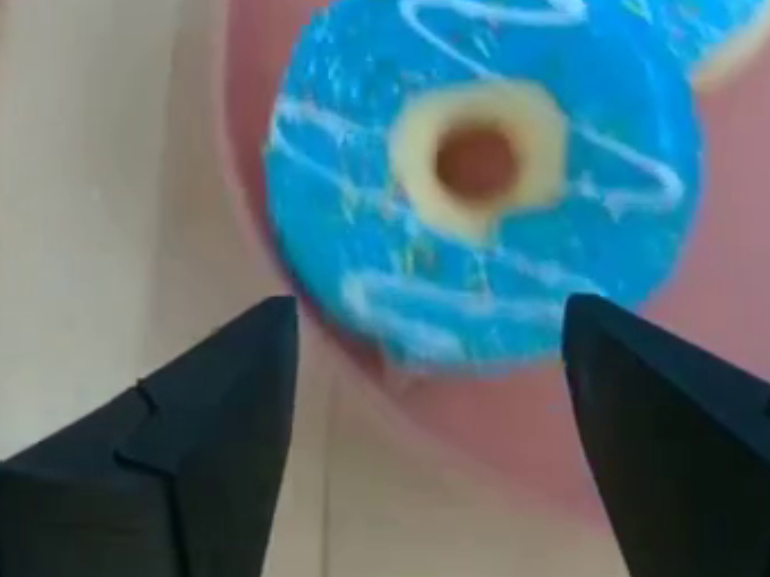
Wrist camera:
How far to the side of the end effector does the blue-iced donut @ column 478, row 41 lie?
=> right: 0.9 centimeters
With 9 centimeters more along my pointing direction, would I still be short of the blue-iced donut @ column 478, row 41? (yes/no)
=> no
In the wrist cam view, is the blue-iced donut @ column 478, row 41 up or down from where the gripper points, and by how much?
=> up: 3.8 centimeters
